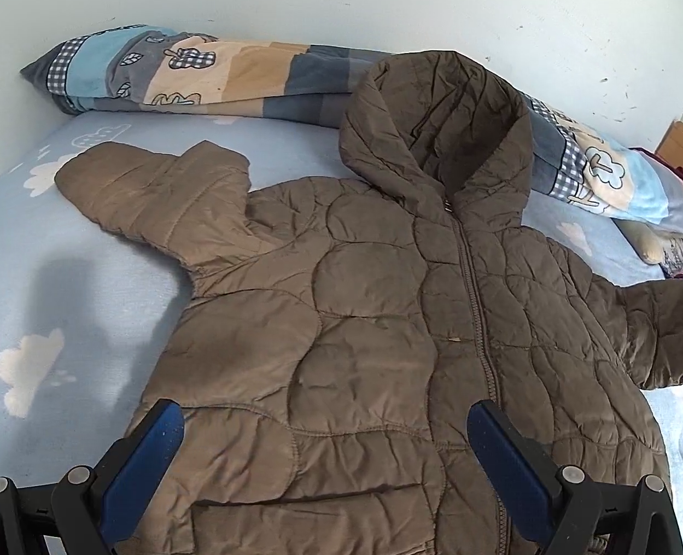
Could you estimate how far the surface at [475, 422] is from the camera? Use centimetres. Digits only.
9.7
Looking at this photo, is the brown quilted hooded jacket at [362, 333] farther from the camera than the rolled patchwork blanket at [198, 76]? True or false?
False
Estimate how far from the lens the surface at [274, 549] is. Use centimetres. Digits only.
13.7
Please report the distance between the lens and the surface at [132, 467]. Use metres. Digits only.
0.063
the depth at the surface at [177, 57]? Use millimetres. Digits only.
509
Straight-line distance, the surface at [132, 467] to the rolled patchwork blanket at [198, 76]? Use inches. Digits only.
26.9
